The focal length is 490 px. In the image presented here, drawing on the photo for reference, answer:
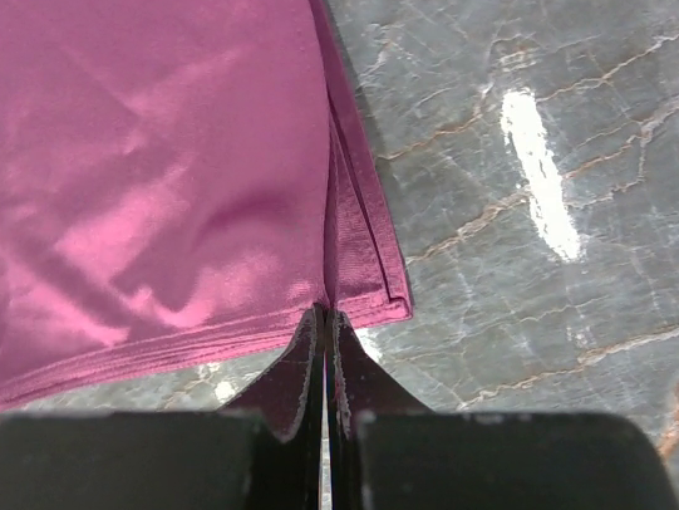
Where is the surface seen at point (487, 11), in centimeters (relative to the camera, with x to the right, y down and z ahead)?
(4.9, -8.0, 16.1)

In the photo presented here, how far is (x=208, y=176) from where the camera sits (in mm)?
196

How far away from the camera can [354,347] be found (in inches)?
4.37

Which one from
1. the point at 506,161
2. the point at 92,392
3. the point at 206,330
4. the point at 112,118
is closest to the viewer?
the point at 506,161

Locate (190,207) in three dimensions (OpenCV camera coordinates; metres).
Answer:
(-0.062, -0.020, 0.202)

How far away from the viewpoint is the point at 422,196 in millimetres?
187

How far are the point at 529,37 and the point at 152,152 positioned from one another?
0.147m

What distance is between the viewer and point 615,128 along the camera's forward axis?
16.5 centimetres

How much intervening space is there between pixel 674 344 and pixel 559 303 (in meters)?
0.045

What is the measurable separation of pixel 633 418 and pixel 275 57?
0.199 m

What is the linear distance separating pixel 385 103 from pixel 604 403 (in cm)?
14.8

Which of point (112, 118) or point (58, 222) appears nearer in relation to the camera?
point (112, 118)

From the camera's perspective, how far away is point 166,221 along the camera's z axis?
0.680ft

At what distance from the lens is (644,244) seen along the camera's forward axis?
17.5 centimetres

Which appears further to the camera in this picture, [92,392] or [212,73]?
[92,392]

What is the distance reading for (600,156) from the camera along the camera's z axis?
16.9 centimetres

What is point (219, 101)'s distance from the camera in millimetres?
187

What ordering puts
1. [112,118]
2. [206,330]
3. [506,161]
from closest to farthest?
[506,161], [112,118], [206,330]

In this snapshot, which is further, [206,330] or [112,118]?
[206,330]

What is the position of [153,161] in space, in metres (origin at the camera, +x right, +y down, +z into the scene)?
(-0.077, -0.039, 0.200)

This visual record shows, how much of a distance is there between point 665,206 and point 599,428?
0.169m

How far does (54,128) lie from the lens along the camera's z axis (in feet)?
0.674

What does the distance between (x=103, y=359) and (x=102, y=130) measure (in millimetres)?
110
